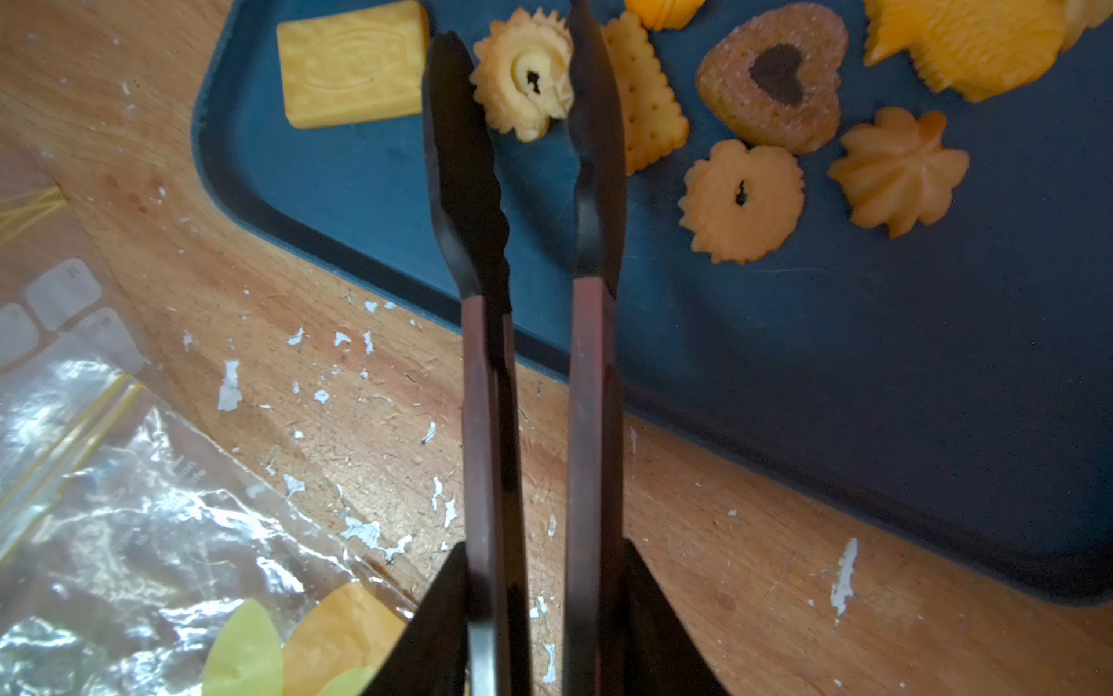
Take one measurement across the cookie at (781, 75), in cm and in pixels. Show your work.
Physical size: about 5.1 cm
Edge pixels: (699, 67), (840, 82)
Size in the image = sqrt((840 - 699)^2 + (82 - 67)^2) = 142 px
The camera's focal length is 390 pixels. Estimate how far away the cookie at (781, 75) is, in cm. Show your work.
Depth = focal length * physical size / size in the image = 390 * 5.1 / 142 = 14.0 cm
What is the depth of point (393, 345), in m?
0.157
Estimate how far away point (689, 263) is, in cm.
15.1
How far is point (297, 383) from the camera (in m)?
0.157
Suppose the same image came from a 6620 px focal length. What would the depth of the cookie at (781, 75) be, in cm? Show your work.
Depth = focal length * physical size / size in the image = 6620 * 5.1 / 142 = 237.8 cm
